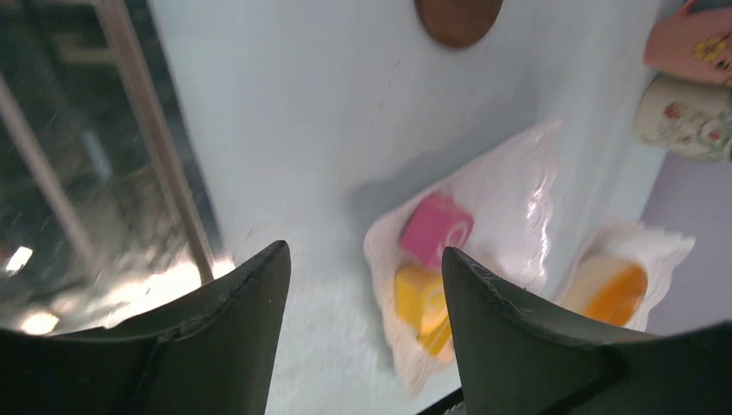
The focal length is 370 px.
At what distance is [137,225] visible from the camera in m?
0.204

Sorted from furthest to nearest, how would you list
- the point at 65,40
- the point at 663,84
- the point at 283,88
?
the point at 663,84
the point at 283,88
the point at 65,40

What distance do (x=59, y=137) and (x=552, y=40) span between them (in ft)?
1.280

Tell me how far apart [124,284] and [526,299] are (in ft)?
0.717

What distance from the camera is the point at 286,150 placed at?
241 millimetres

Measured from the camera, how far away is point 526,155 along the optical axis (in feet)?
1.308

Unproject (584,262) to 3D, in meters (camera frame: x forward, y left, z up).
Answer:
(0.236, -0.138, -0.034)

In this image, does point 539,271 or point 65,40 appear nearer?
point 65,40

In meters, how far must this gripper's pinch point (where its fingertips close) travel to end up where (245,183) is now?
0.118

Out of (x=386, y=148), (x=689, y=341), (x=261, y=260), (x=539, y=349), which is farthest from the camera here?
(x=386, y=148)

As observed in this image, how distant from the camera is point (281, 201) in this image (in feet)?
0.829

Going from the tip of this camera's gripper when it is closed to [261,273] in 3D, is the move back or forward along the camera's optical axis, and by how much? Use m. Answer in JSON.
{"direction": "back", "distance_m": 0.036}

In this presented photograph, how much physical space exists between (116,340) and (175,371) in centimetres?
1.8

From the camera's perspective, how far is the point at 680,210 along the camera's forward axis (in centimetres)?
69.6

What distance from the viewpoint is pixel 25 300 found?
18.9 cm

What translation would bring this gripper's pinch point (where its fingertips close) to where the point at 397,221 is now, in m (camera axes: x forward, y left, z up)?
(0.155, -0.026, 0.007)

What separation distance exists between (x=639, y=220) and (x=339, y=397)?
28.16 inches

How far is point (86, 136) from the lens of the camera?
17.8cm

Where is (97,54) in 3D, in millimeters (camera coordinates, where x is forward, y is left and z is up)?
(169, 125, 70)

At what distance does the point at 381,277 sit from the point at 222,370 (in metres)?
0.239

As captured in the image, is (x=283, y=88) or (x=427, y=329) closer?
(x=283, y=88)

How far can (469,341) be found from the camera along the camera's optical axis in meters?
0.106

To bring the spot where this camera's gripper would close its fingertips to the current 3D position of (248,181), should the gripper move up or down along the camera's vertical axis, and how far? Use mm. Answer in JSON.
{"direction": "up", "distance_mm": 34}

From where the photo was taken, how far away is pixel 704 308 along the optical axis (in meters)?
0.693

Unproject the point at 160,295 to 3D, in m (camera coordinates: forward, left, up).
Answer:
(0.227, 0.128, -0.053)

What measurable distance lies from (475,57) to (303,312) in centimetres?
25.2

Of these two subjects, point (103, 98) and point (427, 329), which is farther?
point (427, 329)
